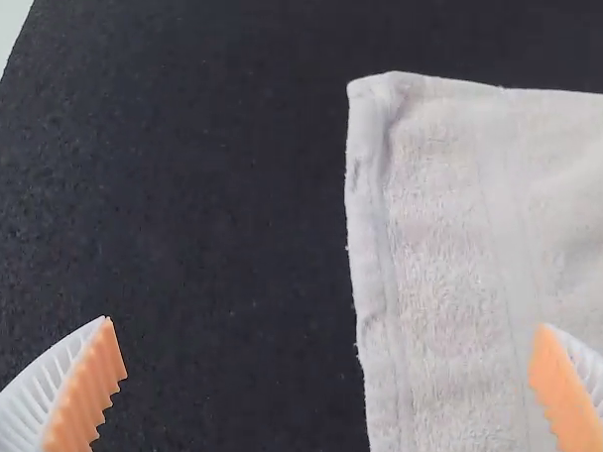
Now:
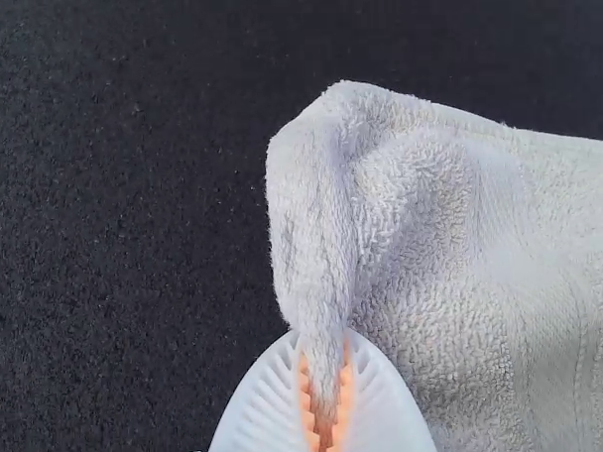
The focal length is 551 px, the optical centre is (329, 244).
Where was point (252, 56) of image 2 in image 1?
[354, 72]
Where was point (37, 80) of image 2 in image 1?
[193, 62]
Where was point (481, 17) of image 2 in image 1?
[518, 65]
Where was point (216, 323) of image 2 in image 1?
[312, 236]
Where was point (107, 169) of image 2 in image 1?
[246, 129]
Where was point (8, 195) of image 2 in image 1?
[166, 135]
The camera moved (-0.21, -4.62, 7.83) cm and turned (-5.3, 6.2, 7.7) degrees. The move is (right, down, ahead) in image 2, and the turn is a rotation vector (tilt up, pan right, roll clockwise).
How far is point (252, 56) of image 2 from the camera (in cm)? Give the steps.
Match in image 1: (354, 72)
Lens distortion: too large to triangulate
Depth: about 18.7 cm
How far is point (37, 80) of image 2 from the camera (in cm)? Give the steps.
Match in image 1: (193, 62)
Lens distortion: too large to triangulate
Depth: about 17.5 cm
